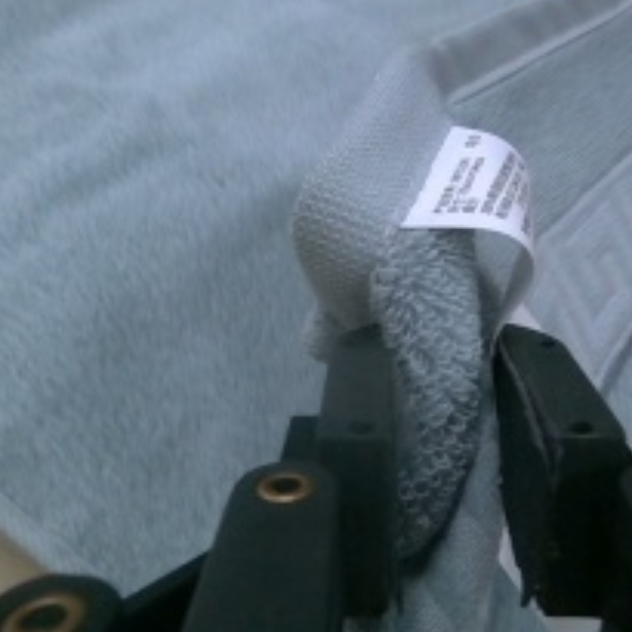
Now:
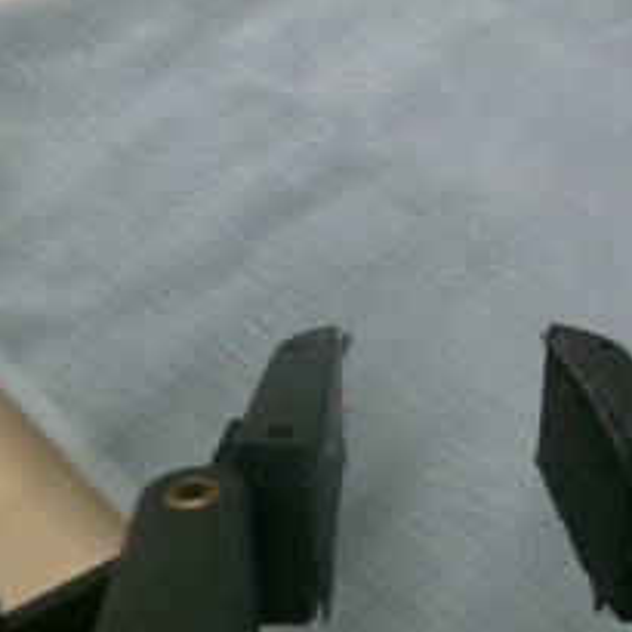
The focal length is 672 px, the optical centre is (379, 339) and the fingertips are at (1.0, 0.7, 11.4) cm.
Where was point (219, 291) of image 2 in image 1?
[4, 260]
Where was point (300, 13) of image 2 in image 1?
[120, 19]
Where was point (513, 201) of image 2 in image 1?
[317, 169]
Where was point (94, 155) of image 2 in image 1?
out of view
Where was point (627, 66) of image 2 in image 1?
[442, 51]
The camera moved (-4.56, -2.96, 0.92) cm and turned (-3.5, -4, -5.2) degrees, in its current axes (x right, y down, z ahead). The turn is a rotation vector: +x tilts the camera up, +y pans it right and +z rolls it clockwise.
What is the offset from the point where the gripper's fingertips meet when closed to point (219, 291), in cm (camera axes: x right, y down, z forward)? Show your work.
Match in image 1: (4, 260)
Lens distortion: small
With the camera's turn undone = (4, 260) rotated by (3.5, 4, 5.2) degrees = (70, 191)
Shift in x = 70 − 219 = -149 px
Pixels from centre = 70 − 379 = -309 px
Depth = (focal length × move right − pixels from centre × move ahead) / shift = (672 × (-4.56) − (-309) × 0.92) / (-149) = (-3064.32 − (-284.28)) / (-149) = -2780.04 / (-149) = 18.7 cm
Right of the camera = (x − centre x) × depth / focal length = (219 − 379) × 18.7 / 672 = -4.5 cm
Down from the camera = (y − centre y) × depth / focal length = (291 − 339) × 18.7 / 672 = -1.3 cm
Offset = (right, down, depth) − fingertips = (-4.5, -1.3, 18.7) − (1.0, 0.7, 11.4) = (-5.5, -2.0, 7.3) cm
If I closed now, would that point be between the fingertips? no
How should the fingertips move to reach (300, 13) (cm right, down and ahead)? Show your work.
Match in image 1: (120, 19)
Lens distortion: small
With the camera's turn undone = (120, 19) rotated by (3.5, 4, 5.2) degrees = (197, -45)
Shift in x = 197 − 300 = -103 px
Pixels from centre = 197 − 379 = -182 px
Depth = (focal length × move right − pixels from centre × move ahead) / shift = (672 × (-4.56) − (-182) × 0.92) / (-103) = (-3064.32 − (-167.44)) / (-103) = -2896.88 / (-103) = 28.1 cm
Right of the camera = (x − centre x) × depth / focal length = (300 − 379) × 28.1 / 672 = -3.3 cm
Down from the camera = (y − centre y) × depth / focal length = (13 − 339) × 28.1 / 672 = -13.6 cm
Offset = (right, down, depth) − fingertips = (-3.3, -13.6, 28.1) − (1.0, 0.7, 11.4) = (-4.3, -14.3, 16.7) cm
If I closed now, would that point be between the fingertips? no
